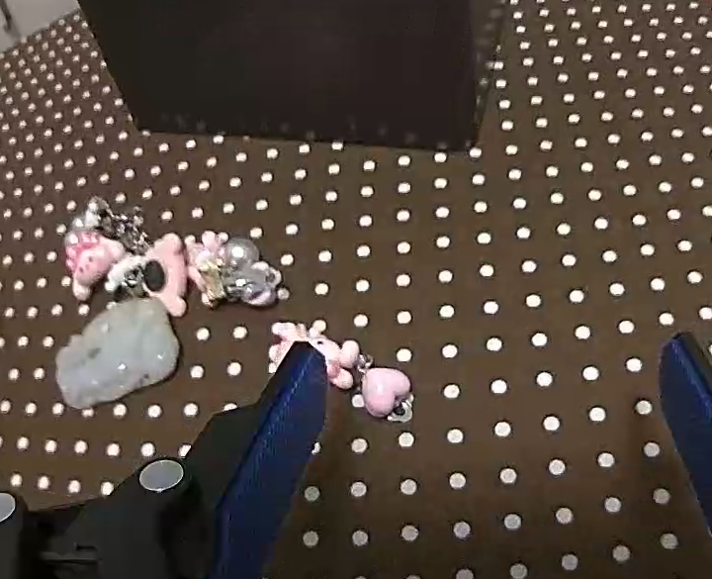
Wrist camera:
Compute the depth of the box at (311, 11) in camera coordinates. -> 6.6 inches
Tell me if the jade pendant at (118, 352) is beyond 11 inches from the camera. -> no
Does the pink charm at (350, 372) fall at a range of less than 10 inches from the camera? -> yes
